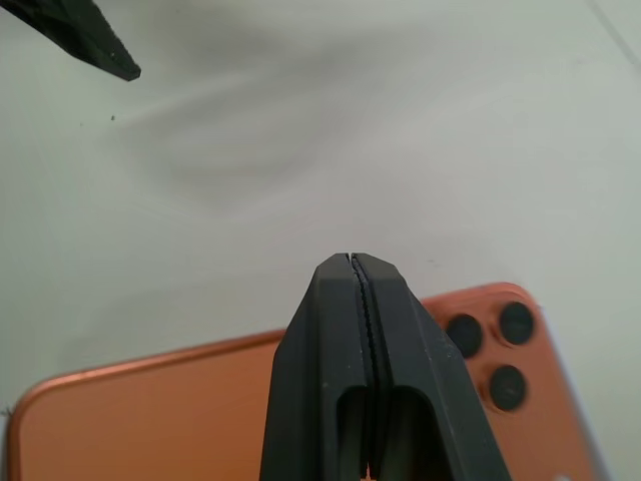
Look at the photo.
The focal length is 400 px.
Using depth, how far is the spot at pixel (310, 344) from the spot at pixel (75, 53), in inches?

4.8 inches

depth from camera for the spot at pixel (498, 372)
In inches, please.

5.7 inches

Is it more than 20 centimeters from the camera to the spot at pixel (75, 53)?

no

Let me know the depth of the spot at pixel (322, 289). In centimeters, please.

7.6 centimeters

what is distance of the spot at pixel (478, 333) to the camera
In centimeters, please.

14.5 centimeters

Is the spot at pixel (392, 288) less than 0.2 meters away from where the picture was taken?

yes

